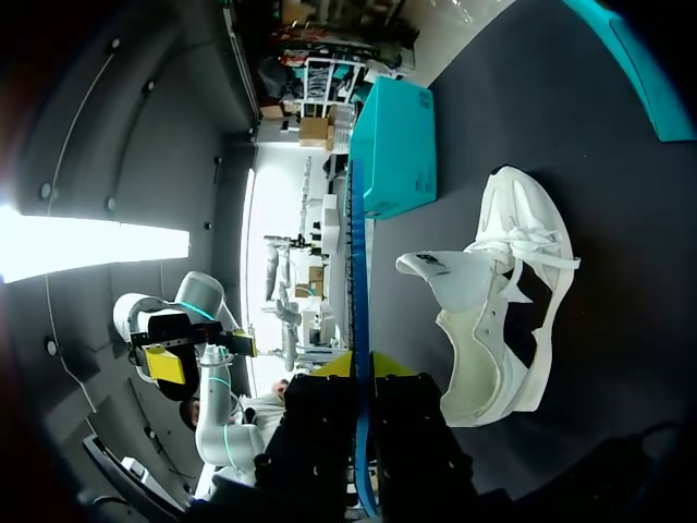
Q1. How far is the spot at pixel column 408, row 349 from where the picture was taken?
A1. 53.8 cm

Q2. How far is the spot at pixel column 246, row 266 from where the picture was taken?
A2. 442.4 cm

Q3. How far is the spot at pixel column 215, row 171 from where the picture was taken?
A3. 384.3 cm

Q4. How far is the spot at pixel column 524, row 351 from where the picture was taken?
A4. 16.4 cm

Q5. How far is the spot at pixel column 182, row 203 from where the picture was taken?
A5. 292.1 cm

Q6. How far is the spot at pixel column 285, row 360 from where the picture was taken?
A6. 186.6 cm

